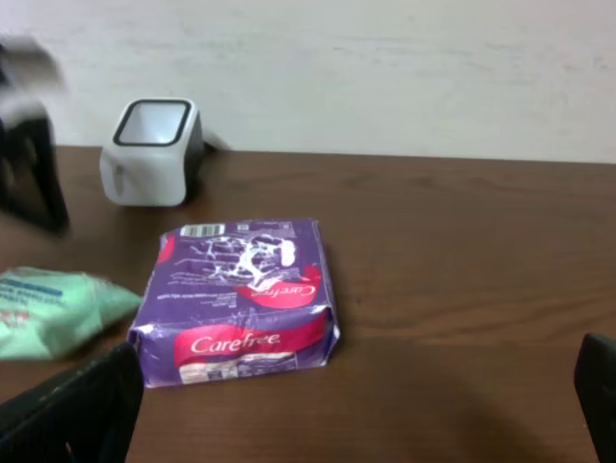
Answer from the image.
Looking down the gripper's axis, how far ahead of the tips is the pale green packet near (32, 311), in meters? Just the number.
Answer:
0.165
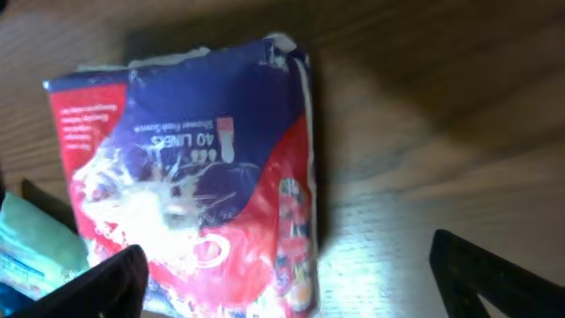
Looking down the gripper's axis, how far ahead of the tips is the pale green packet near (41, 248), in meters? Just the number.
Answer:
0.085
